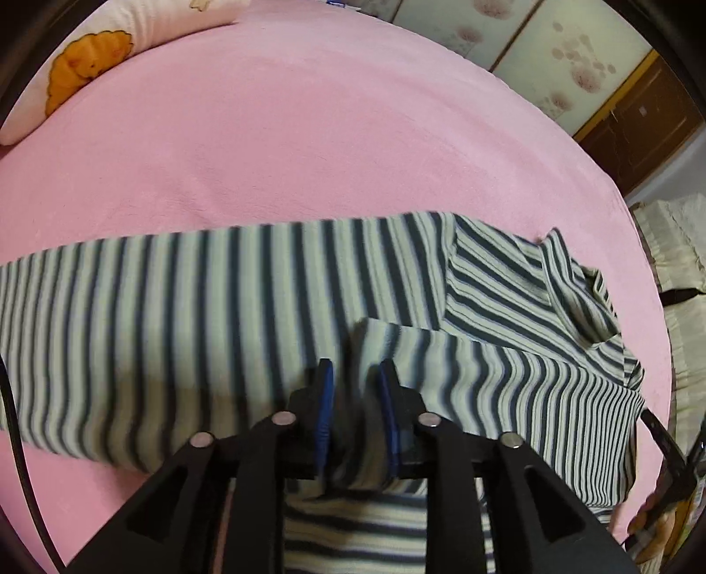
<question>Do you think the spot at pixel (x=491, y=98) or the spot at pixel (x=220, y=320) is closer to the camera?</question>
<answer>The spot at pixel (x=220, y=320).</answer>
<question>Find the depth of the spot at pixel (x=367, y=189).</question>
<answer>18.2 cm.</answer>
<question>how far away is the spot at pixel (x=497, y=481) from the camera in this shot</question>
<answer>5.3 cm.</answer>
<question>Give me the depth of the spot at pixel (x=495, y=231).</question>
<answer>18.8 cm.</answer>
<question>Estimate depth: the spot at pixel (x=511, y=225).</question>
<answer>22.2 cm.</answer>
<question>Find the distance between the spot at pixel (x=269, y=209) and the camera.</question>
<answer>15.3 cm.</answer>
